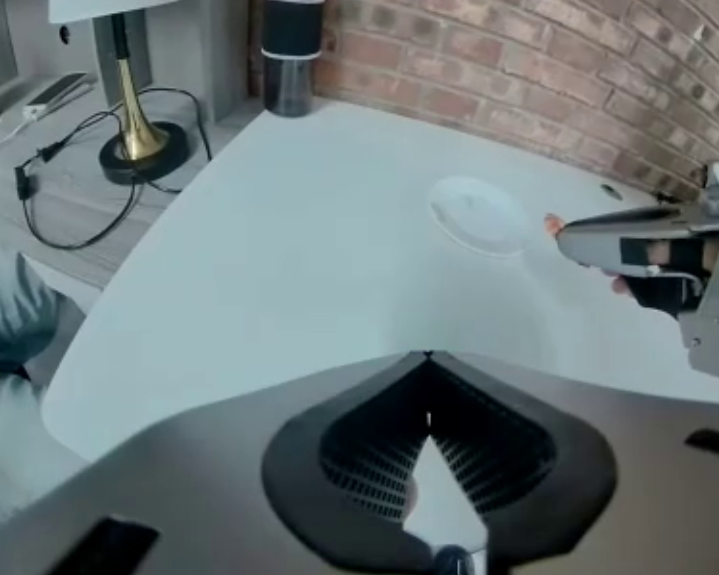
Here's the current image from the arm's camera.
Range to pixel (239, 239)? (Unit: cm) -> 29.2
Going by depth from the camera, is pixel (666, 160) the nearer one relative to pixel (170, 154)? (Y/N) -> N
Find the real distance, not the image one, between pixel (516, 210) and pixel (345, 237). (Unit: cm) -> 24.6
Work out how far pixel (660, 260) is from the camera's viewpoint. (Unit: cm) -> 12.1
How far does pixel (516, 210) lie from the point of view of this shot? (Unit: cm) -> 35.9
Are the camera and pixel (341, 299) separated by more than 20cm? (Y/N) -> Y
